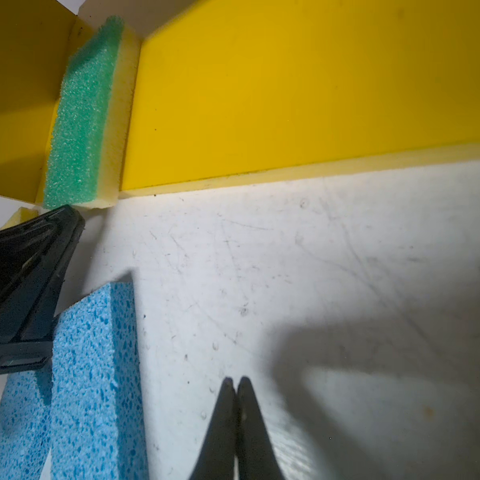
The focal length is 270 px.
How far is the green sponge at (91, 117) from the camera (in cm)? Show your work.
Real size ≈ 11.9 cm
Endpoints: (79, 205), (105, 23)
Apparent size = sqrt((105 - 79)^2 + (205 - 23)^2) = 184 px
Distance from the camera = focal length * real size / apparent size = 270 * 11.9 / 184 = 17.5 cm
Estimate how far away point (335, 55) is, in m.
0.100
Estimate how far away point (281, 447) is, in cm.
10.1
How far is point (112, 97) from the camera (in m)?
0.172
